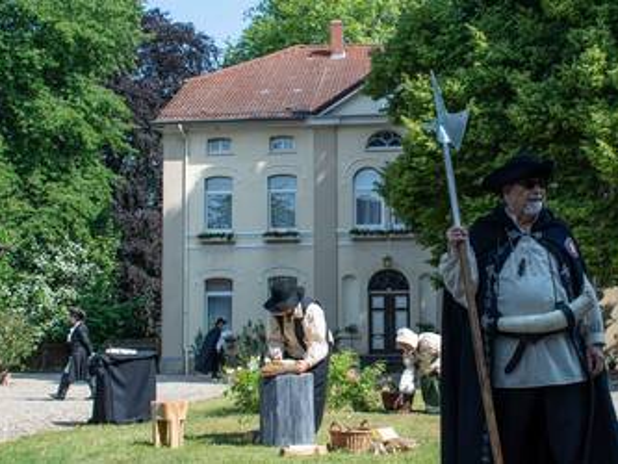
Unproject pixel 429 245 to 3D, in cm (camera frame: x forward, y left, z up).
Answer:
(2563, -257, -30)

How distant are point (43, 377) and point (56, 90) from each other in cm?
1050

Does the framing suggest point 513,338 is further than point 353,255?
No

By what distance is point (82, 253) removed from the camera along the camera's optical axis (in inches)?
1643

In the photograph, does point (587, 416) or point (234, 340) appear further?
point (234, 340)

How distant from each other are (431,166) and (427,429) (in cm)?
1151

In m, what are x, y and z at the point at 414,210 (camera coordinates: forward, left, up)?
(25.20, -2.21, 0.45)

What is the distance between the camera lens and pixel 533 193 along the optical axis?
582 cm

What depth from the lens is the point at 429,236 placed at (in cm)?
2501

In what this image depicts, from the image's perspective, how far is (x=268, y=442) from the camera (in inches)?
457

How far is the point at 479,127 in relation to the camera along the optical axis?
23465 millimetres

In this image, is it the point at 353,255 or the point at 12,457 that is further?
the point at 353,255

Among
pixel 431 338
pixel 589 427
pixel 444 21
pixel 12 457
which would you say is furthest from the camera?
pixel 444 21

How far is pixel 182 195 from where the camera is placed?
38.6 metres

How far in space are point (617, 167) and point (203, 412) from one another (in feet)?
27.1

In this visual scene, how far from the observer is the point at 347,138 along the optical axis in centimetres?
3741

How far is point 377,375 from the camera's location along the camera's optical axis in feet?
54.9

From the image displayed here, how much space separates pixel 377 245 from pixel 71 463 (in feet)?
89.1

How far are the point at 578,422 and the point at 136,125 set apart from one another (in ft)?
131

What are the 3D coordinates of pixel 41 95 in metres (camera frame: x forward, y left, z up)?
(38.84, 8.41, 4.30)

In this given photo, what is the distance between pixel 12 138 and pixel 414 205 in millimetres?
19313

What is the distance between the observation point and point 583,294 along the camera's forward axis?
19.1 feet

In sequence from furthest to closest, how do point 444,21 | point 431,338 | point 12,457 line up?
point 444,21
point 431,338
point 12,457
